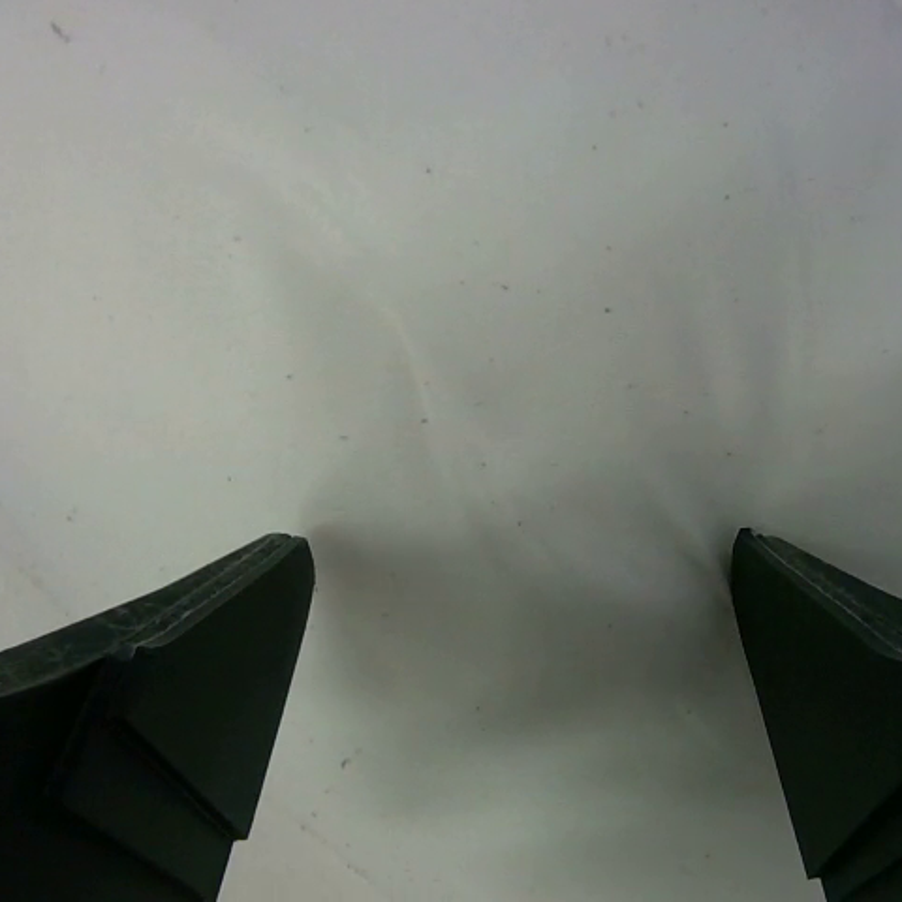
finger-to-pillow @ <525, 284> gap (meters)	0.05
